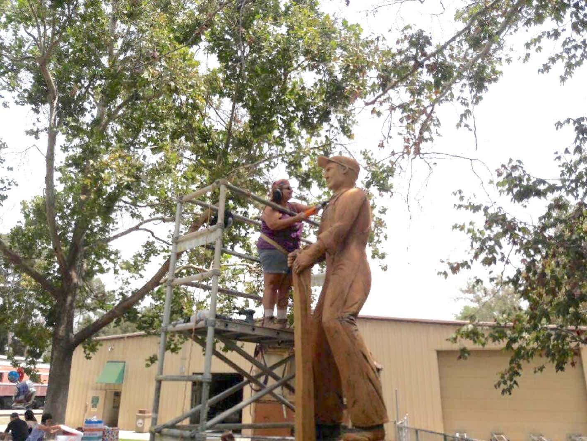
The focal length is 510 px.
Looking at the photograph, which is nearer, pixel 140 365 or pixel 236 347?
pixel 236 347

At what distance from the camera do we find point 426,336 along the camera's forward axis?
63.3ft

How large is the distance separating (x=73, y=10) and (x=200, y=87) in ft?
10.4

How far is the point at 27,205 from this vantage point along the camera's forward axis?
1582cm

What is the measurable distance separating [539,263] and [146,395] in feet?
66.3

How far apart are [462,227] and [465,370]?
10.3 meters

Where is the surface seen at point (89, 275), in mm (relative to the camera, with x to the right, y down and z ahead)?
(-6090, 1647, 15297)

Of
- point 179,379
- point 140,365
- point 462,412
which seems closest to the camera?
point 179,379

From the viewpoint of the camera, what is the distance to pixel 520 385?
17938mm

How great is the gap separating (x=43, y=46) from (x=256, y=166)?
5.40 m

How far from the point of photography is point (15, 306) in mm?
13680

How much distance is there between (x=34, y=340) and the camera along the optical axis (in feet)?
41.1

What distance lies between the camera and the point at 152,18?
11.4 meters

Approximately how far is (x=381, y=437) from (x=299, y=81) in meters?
9.39

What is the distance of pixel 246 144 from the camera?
11836 mm

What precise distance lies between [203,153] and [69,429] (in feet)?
22.2

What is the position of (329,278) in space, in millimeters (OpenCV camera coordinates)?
(322, 513, 4562)

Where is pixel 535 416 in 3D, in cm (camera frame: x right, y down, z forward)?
(831, 673, 1766)

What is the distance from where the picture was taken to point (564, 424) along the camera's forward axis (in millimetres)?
17328

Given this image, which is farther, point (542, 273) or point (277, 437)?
point (542, 273)

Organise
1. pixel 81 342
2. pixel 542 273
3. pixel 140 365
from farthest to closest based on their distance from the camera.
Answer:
pixel 140 365, pixel 81 342, pixel 542 273

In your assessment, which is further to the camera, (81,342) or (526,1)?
(81,342)

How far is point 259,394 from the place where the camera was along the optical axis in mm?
4812
